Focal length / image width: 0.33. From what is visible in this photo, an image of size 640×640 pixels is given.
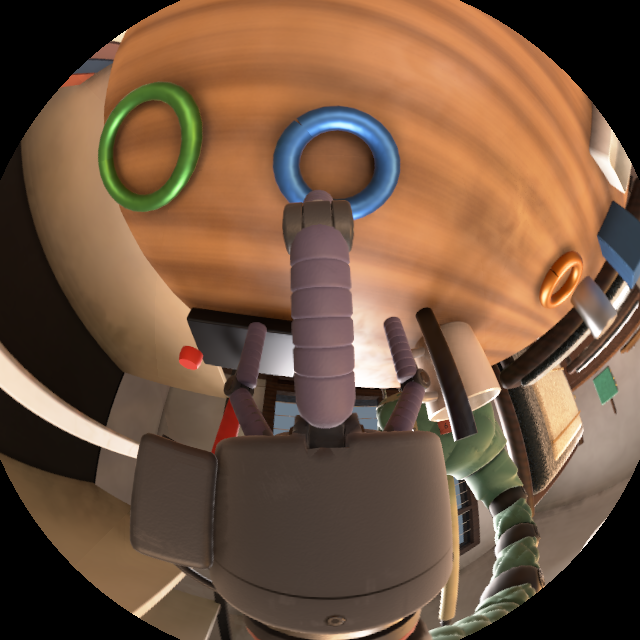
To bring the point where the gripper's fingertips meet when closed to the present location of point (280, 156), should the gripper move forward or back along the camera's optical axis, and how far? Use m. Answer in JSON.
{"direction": "back", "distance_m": 0.044}

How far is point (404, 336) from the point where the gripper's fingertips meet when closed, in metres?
0.06

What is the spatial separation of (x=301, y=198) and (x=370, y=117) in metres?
0.06

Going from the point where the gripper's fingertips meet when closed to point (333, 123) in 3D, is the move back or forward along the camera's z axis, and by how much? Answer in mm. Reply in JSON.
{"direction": "back", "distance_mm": 57}

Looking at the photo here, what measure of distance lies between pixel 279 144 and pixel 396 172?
6.7 cm

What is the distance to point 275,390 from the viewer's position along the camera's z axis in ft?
6.49

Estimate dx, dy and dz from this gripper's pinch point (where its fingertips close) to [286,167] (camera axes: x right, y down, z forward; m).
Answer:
(-0.020, -0.067, -0.039)

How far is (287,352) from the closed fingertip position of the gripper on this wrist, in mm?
106

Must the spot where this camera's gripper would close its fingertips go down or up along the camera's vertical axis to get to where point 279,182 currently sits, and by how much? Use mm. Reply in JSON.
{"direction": "up", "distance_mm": 62}

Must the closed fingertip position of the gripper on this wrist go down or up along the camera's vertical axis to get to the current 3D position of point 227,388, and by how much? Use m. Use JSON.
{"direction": "down", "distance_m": 0.059}

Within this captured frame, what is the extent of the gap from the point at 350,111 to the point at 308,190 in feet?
0.18

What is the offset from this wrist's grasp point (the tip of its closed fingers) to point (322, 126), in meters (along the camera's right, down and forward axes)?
(-0.001, -0.084, -0.055)

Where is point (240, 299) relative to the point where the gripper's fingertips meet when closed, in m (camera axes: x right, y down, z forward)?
(-0.076, -0.002, 0.053)

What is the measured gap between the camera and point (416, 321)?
212 mm

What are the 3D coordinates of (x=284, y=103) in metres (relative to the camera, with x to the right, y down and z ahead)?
(-0.020, -0.123, 0.073)

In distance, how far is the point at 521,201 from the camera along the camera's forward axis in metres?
0.10

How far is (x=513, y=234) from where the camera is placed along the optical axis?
125 mm

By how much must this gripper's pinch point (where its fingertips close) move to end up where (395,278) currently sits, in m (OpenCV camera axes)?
(0.063, -0.019, 0.038)

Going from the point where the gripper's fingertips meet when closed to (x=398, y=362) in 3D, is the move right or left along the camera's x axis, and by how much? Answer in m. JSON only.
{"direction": "right", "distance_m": 0.047}

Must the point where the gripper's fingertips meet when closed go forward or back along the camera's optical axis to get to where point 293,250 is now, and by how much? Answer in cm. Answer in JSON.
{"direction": "back", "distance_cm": 8.8}
